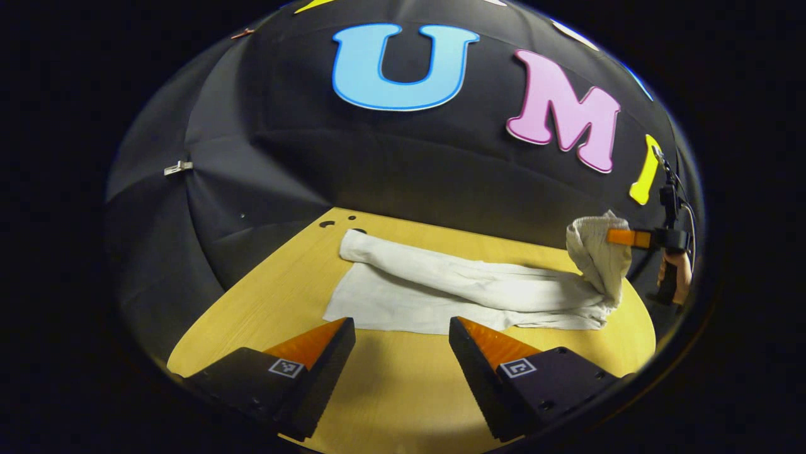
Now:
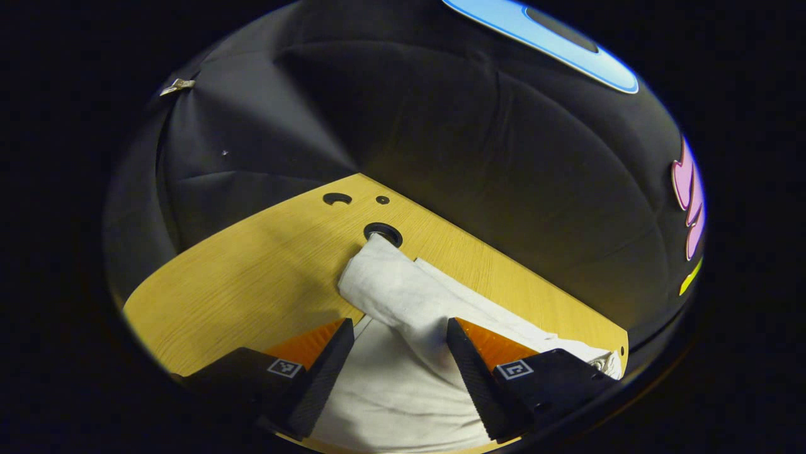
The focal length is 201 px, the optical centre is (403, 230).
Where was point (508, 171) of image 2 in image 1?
[406, 180]
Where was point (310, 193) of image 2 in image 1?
[307, 228]
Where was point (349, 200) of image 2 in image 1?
[332, 223]
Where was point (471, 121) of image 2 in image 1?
[376, 163]
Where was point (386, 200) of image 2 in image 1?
[354, 217]
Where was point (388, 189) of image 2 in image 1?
[354, 211]
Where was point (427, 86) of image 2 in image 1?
[349, 152]
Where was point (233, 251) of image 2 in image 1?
[288, 255]
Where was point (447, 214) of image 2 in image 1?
[390, 214]
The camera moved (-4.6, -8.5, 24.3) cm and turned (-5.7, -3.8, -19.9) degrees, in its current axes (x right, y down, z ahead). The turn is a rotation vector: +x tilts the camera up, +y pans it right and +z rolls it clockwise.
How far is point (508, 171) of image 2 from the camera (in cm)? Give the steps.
In image 1: (406, 180)
Lens distortion: too large to triangulate
Depth by eye ≈ 23.6 cm
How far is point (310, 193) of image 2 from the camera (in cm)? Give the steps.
In image 1: (307, 228)
Lens distortion: too large to triangulate
Depth by eye ≈ 29.1 cm
